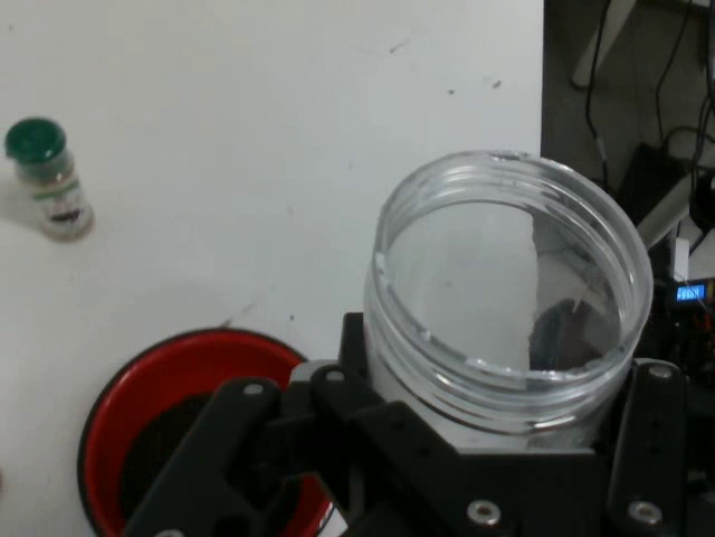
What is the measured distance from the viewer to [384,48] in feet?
2.108

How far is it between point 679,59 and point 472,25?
0.982 metres

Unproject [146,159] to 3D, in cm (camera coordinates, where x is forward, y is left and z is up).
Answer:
(55.6, 17.3, 8.9)

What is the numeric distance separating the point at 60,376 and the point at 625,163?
1134 mm

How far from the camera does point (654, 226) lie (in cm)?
103.0

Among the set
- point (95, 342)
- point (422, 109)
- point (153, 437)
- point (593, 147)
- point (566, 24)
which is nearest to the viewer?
point (153, 437)

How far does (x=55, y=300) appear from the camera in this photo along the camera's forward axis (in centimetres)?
49.2

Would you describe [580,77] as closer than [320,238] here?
No

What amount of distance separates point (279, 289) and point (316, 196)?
0.297 feet

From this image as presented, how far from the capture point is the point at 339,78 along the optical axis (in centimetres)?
61.9

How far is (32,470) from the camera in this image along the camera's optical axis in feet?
1.447

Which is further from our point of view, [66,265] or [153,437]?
[66,265]

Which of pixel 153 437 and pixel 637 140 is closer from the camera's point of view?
pixel 153 437

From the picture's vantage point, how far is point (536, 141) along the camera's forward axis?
615 millimetres

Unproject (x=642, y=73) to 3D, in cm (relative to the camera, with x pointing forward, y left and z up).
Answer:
(141.5, -59.0, 40.5)

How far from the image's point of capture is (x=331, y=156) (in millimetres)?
580

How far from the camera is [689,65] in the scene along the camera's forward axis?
1.440m

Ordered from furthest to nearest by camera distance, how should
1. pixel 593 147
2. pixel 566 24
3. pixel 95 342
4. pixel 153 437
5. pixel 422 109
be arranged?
pixel 566 24 > pixel 593 147 > pixel 422 109 > pixel 95 342 > pixel 153 437

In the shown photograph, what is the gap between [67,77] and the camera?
1.908ft

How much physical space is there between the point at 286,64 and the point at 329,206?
0.504ft

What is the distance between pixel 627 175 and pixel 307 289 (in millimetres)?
960

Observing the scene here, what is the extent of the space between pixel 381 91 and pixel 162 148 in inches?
7.94

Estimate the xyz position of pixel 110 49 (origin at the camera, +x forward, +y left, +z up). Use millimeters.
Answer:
(601, 219, 193)
